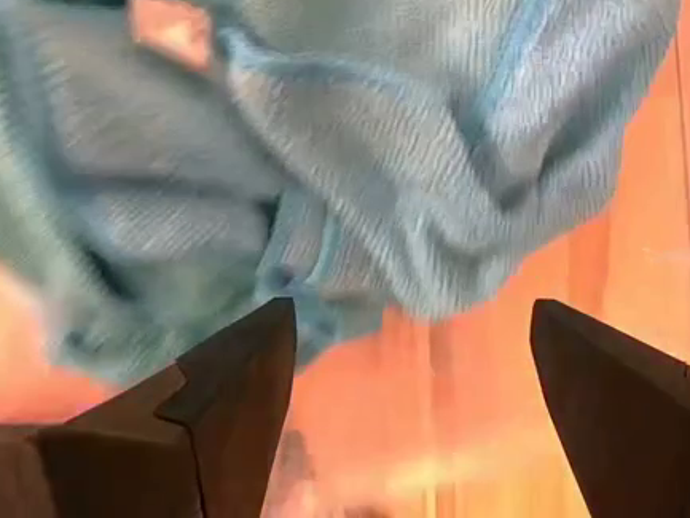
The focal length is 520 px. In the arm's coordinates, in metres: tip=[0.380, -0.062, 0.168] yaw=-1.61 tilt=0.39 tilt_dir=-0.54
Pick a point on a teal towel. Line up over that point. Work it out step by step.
Teal towel: pixel (346, 174)
Where the gripper would land: (369, 293)
Error right in the image ≈ -0.011 m
Error up in the image ≈ 0.036 m
Image right, in the arm's axes = (cos(yaw), sin(yaw)) = (cos(-1.61), sin(-1.61)) = (-0.039, -0.999)
Image up, in the arm's axes = (-sin(yaw), cos(yaw)) = (0.999, -0.039)
Move = error right × image right + error up × image up = -0.011 × (-0.039, -0.999) + 0.036 × (0.999, -0.039) = (0.036, 0.010) m
New position = tip + move = (0.380, -0.062) + (0.036, 0.010) = (0.416, -0.052) m
Length of the move = √(0.036² + 0.010²) = 0.037 m
Lined up before moving (within 0.02 m)? 0.037 ≥ 0.02, so no
